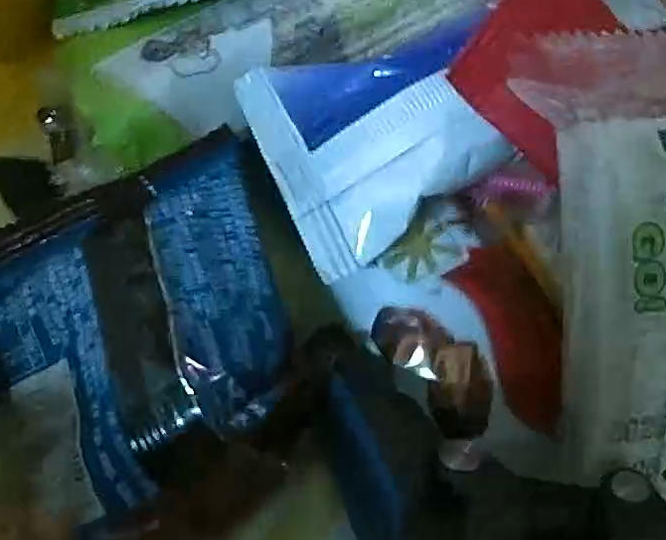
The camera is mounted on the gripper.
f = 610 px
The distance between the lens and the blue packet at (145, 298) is 92 mm.
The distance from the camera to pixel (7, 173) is 110 mm.
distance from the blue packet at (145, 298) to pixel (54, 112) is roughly 51 mm
